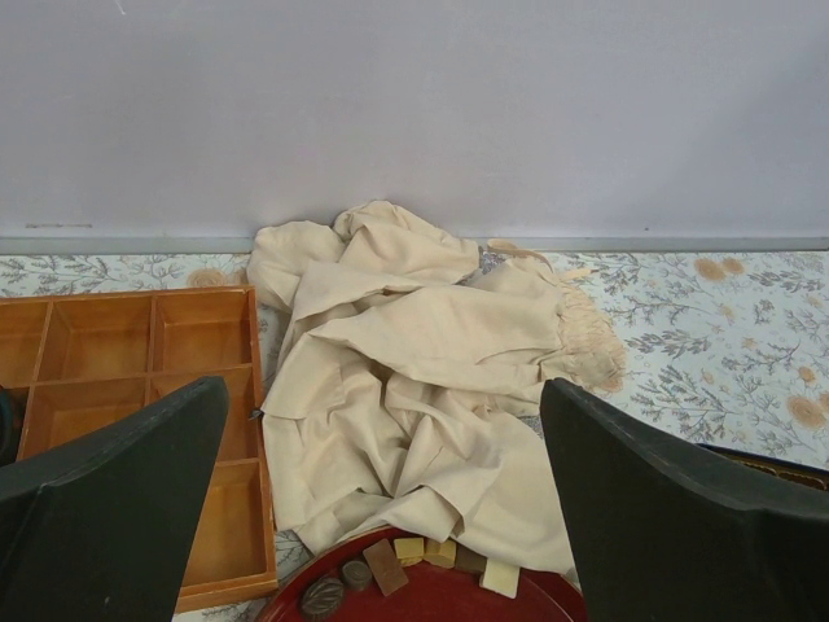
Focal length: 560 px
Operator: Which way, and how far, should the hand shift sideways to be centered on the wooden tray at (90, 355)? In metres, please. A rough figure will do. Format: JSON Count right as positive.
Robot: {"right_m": -0.27}
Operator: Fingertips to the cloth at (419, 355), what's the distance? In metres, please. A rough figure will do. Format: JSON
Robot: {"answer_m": 0.34}
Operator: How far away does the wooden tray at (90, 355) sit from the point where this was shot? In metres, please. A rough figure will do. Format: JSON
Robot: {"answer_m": 0.49}
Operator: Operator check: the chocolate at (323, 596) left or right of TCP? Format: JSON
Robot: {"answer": "left"}
